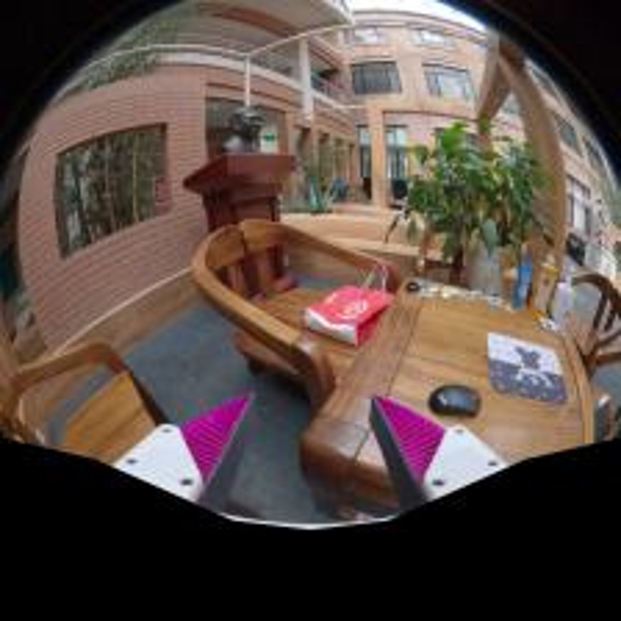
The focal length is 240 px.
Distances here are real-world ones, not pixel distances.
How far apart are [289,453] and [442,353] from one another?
715 millimetres

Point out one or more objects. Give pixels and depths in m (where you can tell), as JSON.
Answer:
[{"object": "magazine", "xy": [525, 364]}, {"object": "small dark mouse", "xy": [456, 400], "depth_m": 0.323}, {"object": "wooden table", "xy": [417, 356], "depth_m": 0.461}, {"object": "potted plant", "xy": [467, 189]}, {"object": "red paper bag", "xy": [350, 309], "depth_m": 0.886}]

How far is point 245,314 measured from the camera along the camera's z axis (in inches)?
23.88

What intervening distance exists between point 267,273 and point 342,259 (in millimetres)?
344

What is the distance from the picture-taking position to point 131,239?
4.236ft

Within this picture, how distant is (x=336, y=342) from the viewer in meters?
0.788

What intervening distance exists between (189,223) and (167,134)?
2.657ft

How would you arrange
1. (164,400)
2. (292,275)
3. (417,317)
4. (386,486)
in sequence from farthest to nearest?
(292,275), (164,400), (417,317), (386,486)

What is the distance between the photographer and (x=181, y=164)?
4.690 ft

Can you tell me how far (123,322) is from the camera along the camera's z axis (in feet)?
4.299

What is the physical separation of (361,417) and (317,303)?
718 millimetres

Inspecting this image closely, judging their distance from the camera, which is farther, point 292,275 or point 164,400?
point 292,275

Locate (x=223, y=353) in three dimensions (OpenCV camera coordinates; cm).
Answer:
(-52.9, 26.4, 138.5)

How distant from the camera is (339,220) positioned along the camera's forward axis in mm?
2236

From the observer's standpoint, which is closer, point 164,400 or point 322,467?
point 322,467

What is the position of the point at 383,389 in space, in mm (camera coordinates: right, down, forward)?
(127, 139, 393)

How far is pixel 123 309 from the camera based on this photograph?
4.250ft

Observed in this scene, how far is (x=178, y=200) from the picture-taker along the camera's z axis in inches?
60.42
